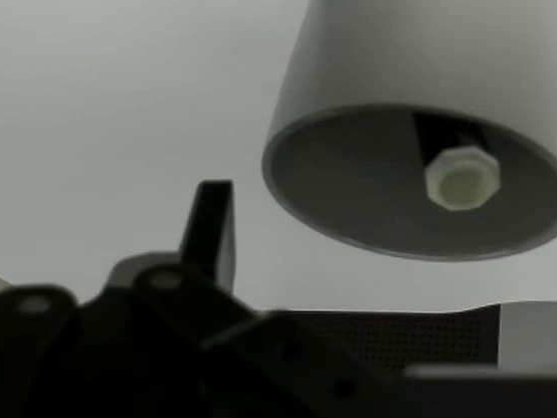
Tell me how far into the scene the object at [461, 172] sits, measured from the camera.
16.1cm
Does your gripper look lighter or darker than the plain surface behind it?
It looks darker than the surface behind it.
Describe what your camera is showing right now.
Dark gripper parts are at the lower left, and at the upper right is a pale, rounded, cup-like object with a small many-sided piece inside it, against a plain light background.
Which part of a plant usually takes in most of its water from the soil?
The roots take in most of a plant's water.
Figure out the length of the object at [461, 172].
2.2cm
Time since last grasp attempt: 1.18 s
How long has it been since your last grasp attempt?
It has been 1.18 s since my last grasp attempt.
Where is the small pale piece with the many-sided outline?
Inside the cup-like object
